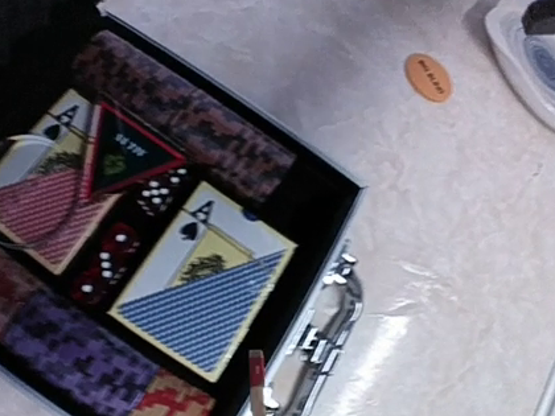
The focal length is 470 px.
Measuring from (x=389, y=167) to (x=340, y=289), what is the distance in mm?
107

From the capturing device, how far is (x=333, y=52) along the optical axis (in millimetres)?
359

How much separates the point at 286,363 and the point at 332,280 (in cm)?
5.7

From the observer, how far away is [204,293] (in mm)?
238

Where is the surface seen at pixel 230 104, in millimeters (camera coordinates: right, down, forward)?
(-28, -62, 277)

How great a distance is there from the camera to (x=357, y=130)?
33.9cm

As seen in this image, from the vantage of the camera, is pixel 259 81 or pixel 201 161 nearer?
pixel 201 161

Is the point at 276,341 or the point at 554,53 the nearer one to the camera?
the point at 276,341

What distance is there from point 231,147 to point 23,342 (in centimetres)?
14.7

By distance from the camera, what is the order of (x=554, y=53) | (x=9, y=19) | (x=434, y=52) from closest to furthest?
1. (x=9, y=19)
2. (x=434, y=52)
3. (x=554, y=53)

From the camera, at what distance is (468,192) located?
35.9 centimetres

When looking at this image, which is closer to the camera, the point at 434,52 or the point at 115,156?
the point at 115,156

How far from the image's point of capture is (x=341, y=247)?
0.861 feet

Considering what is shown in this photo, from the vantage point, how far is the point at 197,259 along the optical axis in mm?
242

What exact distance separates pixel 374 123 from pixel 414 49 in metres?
0.104

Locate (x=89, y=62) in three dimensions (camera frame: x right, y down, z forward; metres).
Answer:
(-0.106, -0.083, 0.243)

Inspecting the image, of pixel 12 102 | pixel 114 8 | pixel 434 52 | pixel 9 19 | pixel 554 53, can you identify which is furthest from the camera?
pixel 554 53

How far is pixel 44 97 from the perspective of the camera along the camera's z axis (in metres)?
0.235

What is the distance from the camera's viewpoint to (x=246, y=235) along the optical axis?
25.6cm

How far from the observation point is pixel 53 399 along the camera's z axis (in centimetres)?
19.0

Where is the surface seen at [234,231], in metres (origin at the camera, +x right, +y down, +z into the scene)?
(-0.023, 0.013, 0.254)

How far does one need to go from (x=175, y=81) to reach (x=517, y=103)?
13.73 inches

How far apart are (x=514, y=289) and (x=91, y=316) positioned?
0.314 meters
